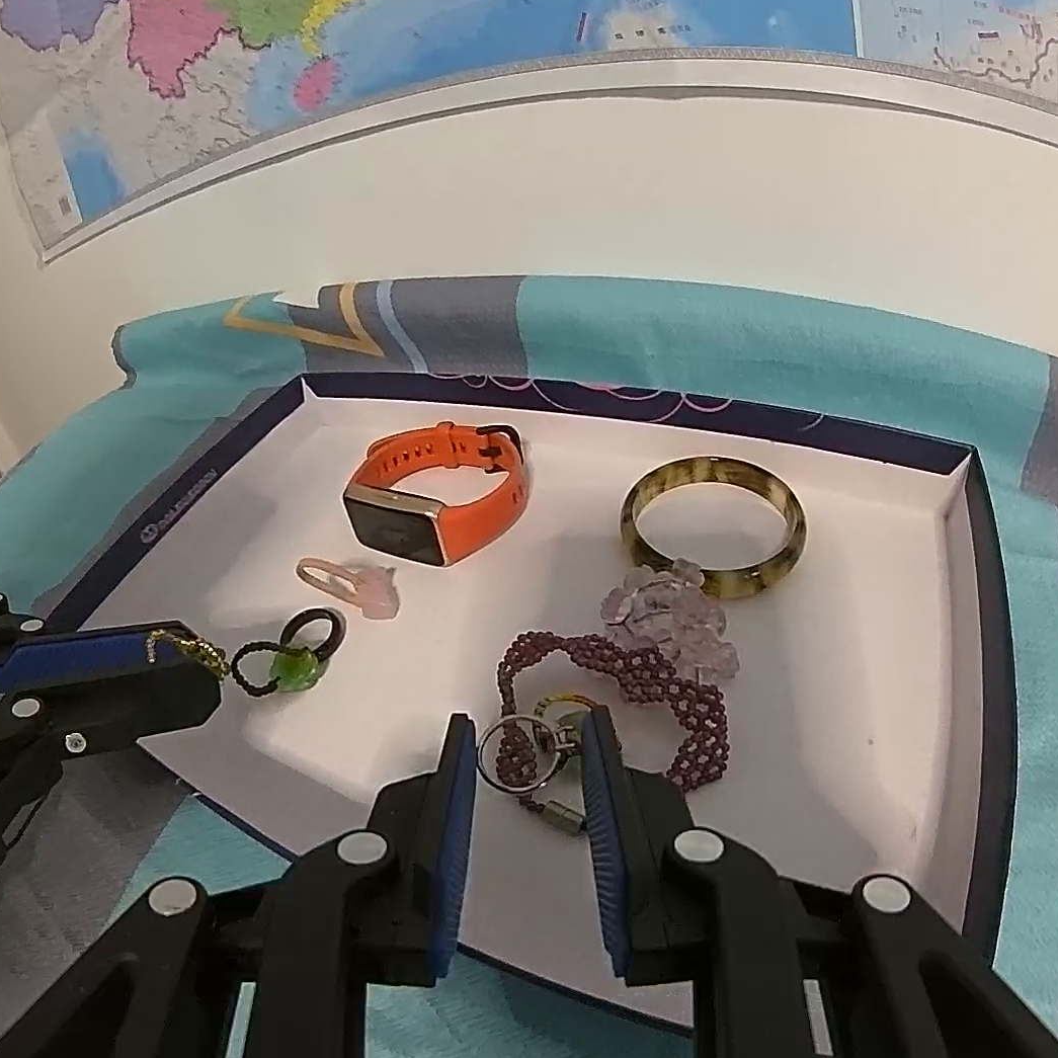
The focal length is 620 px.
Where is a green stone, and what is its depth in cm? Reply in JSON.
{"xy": [293, 671], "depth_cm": 17.8}
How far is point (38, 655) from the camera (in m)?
0.121
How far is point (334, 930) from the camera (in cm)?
6.3
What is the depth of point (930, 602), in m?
0.164
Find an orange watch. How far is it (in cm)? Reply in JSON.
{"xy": [405, 524], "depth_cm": 20.2}
